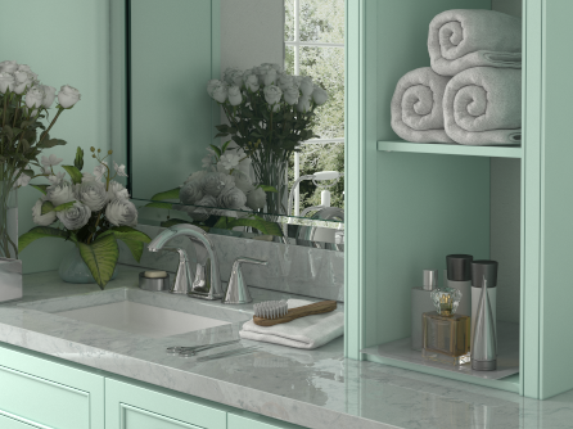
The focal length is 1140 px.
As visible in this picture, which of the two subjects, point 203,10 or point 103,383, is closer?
point 103,383

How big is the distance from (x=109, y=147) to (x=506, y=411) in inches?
80.1

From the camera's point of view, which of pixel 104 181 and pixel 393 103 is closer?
pixel 393 103

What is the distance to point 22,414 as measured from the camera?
2.82 m

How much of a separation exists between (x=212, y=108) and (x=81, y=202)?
45 centimetres

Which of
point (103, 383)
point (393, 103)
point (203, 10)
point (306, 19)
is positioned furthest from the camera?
point (203, 10)

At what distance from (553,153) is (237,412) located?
79 centimetres

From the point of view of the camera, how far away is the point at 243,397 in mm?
2206

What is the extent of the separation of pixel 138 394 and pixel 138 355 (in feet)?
0.27

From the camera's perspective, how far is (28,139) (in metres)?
3.22

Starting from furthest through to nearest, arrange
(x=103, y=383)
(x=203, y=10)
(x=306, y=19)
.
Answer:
(x=203, y=10)
(x=306, y=19)
(x=103, y=383)

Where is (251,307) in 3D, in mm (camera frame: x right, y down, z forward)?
(-87, 236, 2964)

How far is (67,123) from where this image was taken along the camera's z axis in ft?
11.8

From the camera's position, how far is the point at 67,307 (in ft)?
10.4

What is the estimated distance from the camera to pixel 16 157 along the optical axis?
10.5 ft

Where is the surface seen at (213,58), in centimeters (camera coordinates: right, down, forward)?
(-21, -45, 332)

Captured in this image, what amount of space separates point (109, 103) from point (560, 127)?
1974 mm

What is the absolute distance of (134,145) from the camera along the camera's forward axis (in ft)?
11.9

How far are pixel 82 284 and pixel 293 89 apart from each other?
837mm

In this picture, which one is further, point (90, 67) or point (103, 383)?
point (90, 67)

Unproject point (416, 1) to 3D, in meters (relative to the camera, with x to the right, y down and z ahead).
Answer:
(0.28, -0.46, 2.41)

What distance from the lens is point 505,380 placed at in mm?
2125

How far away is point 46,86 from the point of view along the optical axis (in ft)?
10.9
